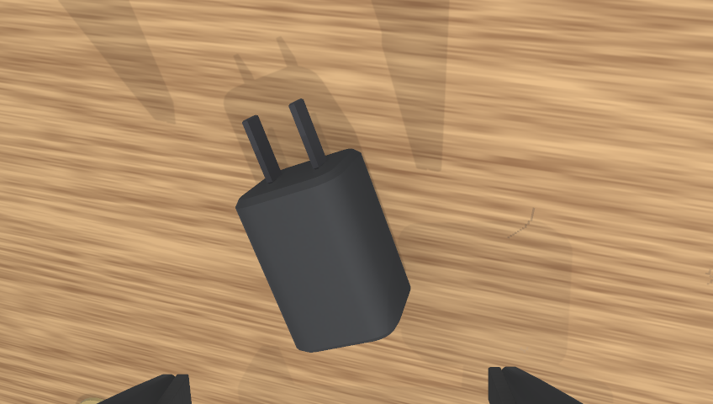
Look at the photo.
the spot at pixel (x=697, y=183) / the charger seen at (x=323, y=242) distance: 9 centimeters
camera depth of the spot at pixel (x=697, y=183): 13 centimeters
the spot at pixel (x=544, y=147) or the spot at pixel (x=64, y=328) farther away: the spot at pixel (x=64, y=328)
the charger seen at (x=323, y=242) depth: 13 centimeters
